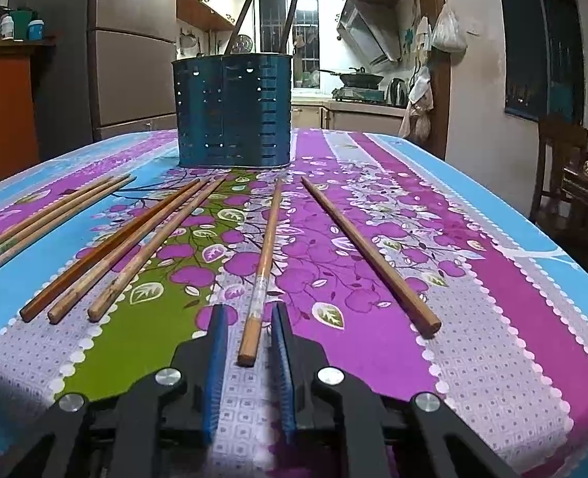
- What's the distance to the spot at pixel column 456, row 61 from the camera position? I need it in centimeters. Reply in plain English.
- The distance from the camera to the spot at pixel column 456, row 61 is 122.7 cm.
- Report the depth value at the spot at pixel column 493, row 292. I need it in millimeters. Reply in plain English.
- The spot at pixel column 493, row 292 lies at roughly 159 mm from the camera.
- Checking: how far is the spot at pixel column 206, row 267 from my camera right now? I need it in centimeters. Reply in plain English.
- In this image, the depth of the spot at pixel column 206, row 267 is roughly 17.2 cm.
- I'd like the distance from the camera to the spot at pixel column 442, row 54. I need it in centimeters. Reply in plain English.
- The spot at pixel column 442, row 54 is at a depth of 124.3 cm.
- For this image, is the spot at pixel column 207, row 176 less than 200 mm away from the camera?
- Nope
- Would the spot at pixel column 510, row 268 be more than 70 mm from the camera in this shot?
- Yep
